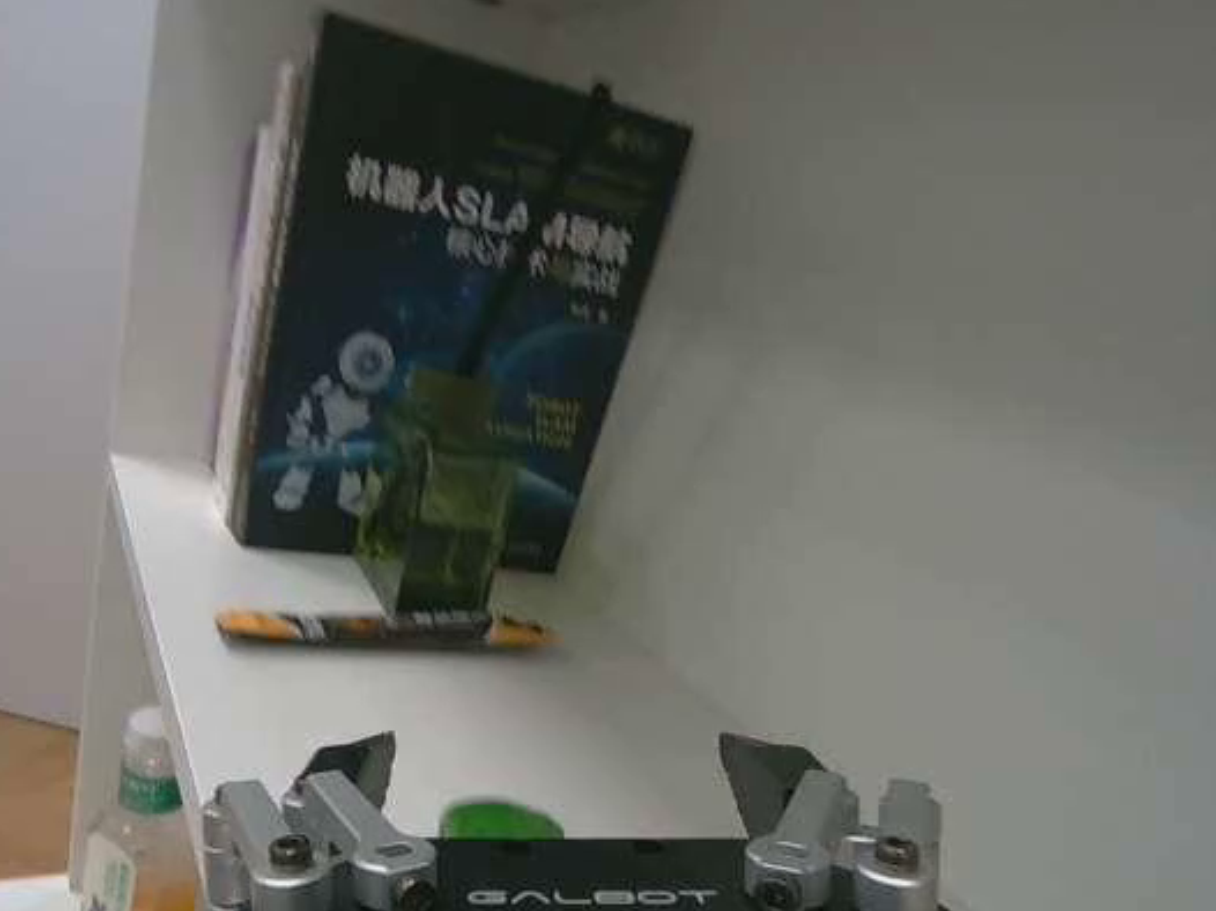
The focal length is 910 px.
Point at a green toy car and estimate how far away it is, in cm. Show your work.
Position in the image: (493, 819)
Edges: (440, 819), (553, 819)
Apparent span = 553 - 440 = 113 px
Real span ≈ 3.5 cm
Distance from the camera = focal length · real span / apparent span = 910 · 3.5 / 113 = 28.2 cm
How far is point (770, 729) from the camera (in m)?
0.396
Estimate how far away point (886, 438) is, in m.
0.349
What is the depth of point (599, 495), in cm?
51.9
